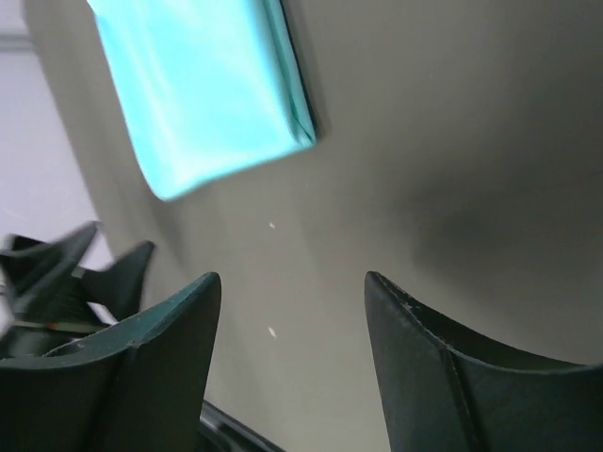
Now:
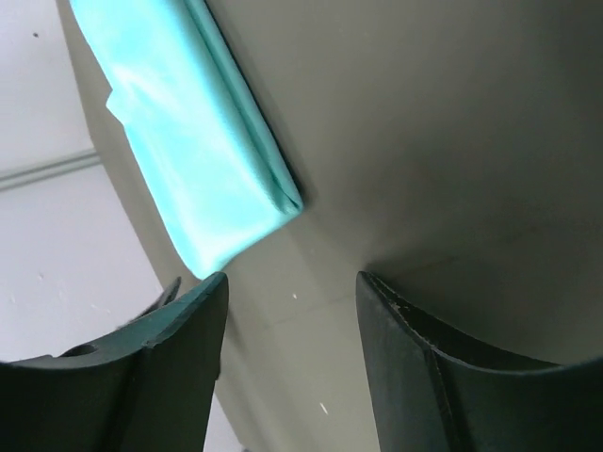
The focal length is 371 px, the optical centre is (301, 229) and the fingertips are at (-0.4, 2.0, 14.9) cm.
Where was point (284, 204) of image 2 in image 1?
[299, 136]
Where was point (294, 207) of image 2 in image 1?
[308, 140]
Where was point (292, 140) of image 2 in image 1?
[318, 74]
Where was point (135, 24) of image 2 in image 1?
out of view
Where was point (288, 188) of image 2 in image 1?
[305, 120]
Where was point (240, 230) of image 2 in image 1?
[238, 153]
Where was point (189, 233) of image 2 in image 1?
[166, 148]
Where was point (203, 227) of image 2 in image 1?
[189, 144]
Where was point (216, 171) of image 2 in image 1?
[225, 89]
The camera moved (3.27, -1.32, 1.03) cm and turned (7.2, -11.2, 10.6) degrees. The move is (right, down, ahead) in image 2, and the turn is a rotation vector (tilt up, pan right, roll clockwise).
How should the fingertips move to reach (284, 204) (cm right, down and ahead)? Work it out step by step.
In image 1: (299, 136)
Lens distortion: small
Without the rotation = (299, 136) rotated by (-7.2, 11.2, -10.6) degrees = (358, 178)
Shift in x = 358 - 284 = 74 px
Pixels from centre = 358 - 301 = 57 px
Depth = (focal length * move right - pixels from centre * move ahead) / shift = (371 * 3.27 - 57 * 1.03) / 74 = (1213.17 - 58.71) / 74 = 1154.46 / 74 = 15.6 cm
Right of the camera = (x - centre x) * depth / focal length = (284 - 301) * 15.6 / 371 = -0.7 cm
Down from the camera = (y - centre y) * depth / focal length = (204 - 229) * 15.6 / 371 = -1.1 cm
Offset = (right, down, depth) - fingertips = (-0.7, -1.1, 15.6) - (-0.4, 2.0, 14.9) = (-0.3, -3.1, 0.7) cm
Would closing now pinch that exact spot? no
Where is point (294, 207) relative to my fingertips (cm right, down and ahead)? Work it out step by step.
In image 1: (308, 140)
Lens distortion: small
Without the rotation = (308, 140) rotated by (-7.2, 11.2, -10.6) degrees = (368, 180)
Shift in x = 368 - 294 = 74 px
Pixels from centre = 368 - 301 = 67 px
Depth = (focal length * move right - pixels from centre * move ahead) / shift = (371 * 3.27 - 67 * 1.03) / 74 = (1213.17 - 69.01) / 74 = 1144.16 / 74 = 15.5 cm
Right of the camera = (x - centre x) * depth / focal length = (294 - 301) * 15.5 / 371 = -0.3 cm
Down from the camera = (y - centre y) * depth / focal length = (207 - 229) * 15.5 / 371 = -0.9 cm
Offset = (right, down, depth) - fingertips = (-0.3, -0.9, 15.5) - (-0.4, 2.0, 14.9) = (0.1, -2.9, 0.6) cm
Would closing now pinch that exact spot? no
